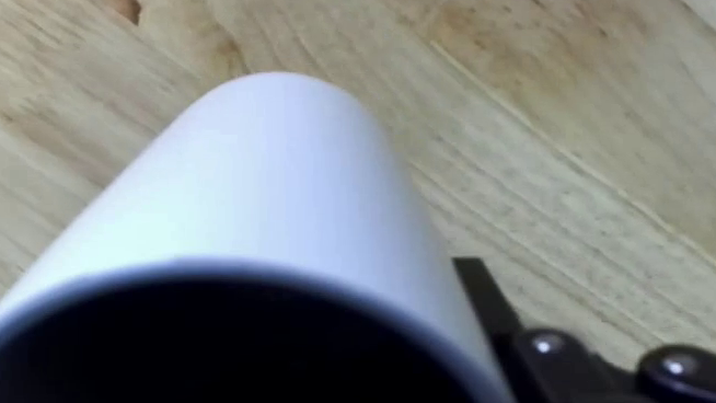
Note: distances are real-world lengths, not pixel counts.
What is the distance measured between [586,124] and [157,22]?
13.7cm

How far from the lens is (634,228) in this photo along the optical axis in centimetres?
26.4

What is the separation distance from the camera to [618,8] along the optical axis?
24.6cm

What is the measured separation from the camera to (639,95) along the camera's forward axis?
253 mm

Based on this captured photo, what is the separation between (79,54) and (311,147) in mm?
143

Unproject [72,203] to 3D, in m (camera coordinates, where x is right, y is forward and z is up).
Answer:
(-0.096, 0.263, -0.001)

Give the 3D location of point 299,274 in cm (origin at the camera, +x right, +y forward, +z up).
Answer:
(-0.7, 8.9, -0.8)

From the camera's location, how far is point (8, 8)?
0.805ft

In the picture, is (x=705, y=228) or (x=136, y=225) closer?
(x=136, y=225)

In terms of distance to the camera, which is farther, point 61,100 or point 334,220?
point 61,100

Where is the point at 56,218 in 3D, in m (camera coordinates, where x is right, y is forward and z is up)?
(-0.102, 0.264, -0.006)

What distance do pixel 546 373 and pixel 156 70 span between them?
0.17 metres

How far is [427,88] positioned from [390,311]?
0.547 ft

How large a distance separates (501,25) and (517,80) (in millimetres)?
17

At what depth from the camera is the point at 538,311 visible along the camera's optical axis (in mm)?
273

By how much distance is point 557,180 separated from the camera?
0.853 ft

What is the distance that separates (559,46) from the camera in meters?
0.25

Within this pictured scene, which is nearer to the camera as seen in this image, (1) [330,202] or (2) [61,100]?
(1) [330,202]

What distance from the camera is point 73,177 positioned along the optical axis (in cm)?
26.0

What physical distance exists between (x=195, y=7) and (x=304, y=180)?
14.5 centimetres

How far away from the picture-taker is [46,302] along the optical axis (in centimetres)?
8.8
